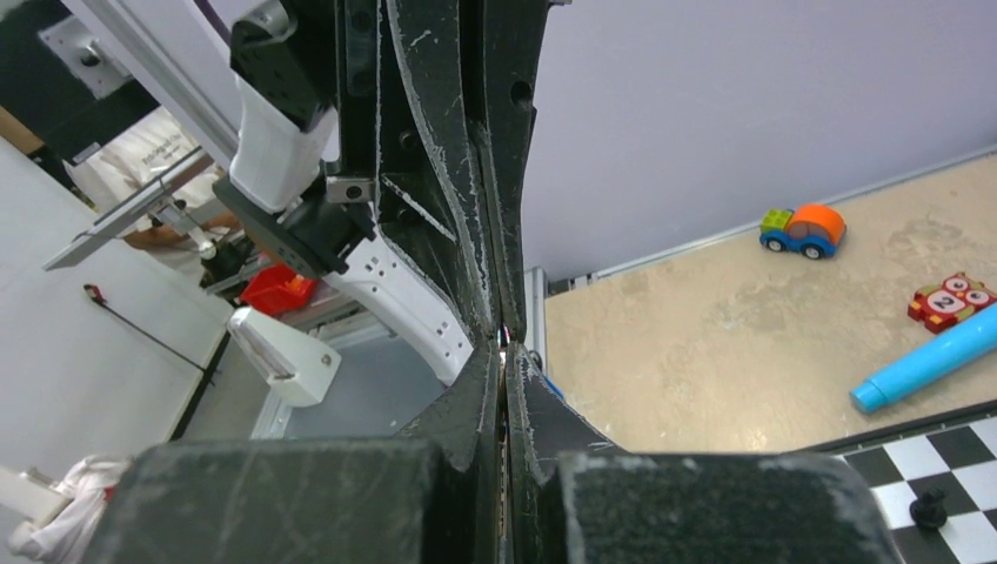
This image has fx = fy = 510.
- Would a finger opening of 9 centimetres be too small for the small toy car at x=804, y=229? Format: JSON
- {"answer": false}
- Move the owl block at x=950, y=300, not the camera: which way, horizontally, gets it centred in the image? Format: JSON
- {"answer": "left"}
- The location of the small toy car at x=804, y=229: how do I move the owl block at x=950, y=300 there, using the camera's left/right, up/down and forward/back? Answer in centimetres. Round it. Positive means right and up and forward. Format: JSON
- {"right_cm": -8, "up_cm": 9, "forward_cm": 12}
